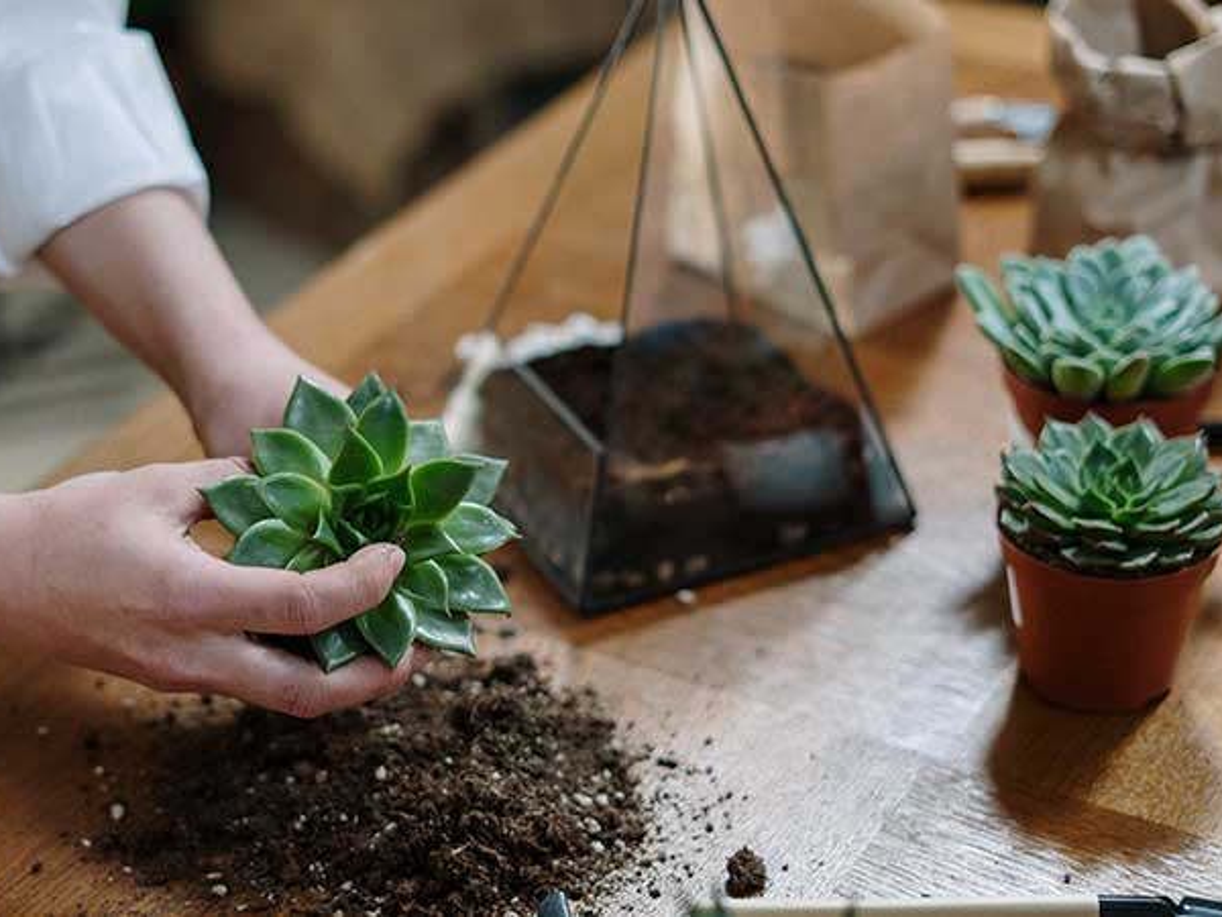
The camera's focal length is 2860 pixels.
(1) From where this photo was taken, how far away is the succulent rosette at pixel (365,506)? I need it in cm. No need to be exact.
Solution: 92 cm
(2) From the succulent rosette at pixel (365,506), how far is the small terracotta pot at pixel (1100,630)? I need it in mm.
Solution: 249 mm
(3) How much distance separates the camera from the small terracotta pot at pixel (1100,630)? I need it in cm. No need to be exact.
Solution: 95 cm
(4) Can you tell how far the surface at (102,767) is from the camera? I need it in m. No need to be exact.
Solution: 0.98 m
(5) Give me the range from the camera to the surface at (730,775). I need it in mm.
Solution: 957 mm
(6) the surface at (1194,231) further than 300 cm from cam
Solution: No
